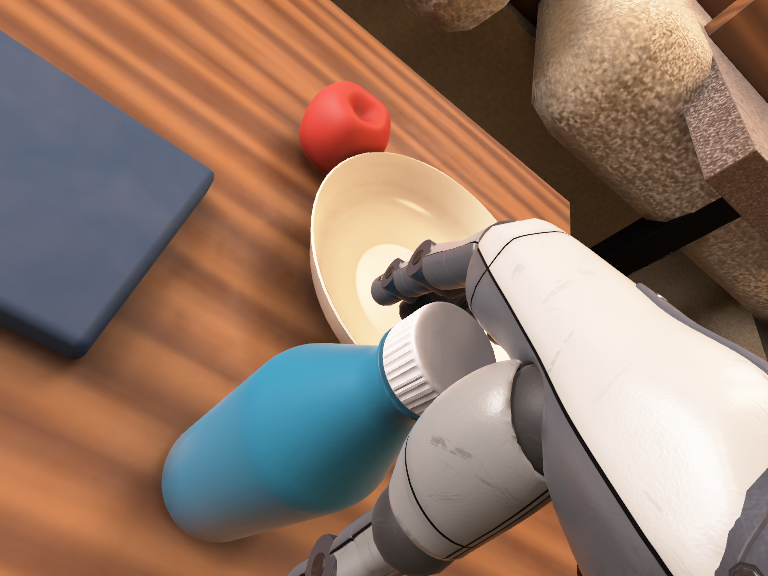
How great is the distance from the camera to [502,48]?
107.2 centimetres

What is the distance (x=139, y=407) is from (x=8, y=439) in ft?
0.200

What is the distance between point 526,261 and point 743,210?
68.3cm

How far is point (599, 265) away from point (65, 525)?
0.274 metres

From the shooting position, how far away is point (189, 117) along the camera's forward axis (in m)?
0.409

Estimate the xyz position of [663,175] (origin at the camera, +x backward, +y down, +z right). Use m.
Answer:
(-0.814, -0.182, 0.451)

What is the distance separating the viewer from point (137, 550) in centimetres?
25.9

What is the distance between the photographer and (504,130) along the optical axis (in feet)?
3.960

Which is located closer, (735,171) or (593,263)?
(593,263)

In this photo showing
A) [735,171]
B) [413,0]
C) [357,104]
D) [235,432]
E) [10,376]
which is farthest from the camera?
[413,0]

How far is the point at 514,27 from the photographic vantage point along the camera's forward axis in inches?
40.80

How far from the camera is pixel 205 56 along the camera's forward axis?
0.451m

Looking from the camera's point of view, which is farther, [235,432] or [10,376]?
[10,376]

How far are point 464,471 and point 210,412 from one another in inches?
7.08

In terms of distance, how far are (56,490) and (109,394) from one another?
0.175 feet

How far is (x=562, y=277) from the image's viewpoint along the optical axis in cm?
10.6

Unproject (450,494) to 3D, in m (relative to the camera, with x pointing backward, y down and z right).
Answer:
(-0.100, 0.041, 0.013)

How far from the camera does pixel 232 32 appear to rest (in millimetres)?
487

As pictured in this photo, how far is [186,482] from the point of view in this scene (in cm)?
24.2

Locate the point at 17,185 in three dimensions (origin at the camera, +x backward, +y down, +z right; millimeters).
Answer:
(-280, -57, -203)

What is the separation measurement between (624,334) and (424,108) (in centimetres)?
59.5

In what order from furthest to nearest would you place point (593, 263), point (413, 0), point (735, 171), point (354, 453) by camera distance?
point (413, 0)
point (735, 171)
point (354, 453)
point (593, 263)
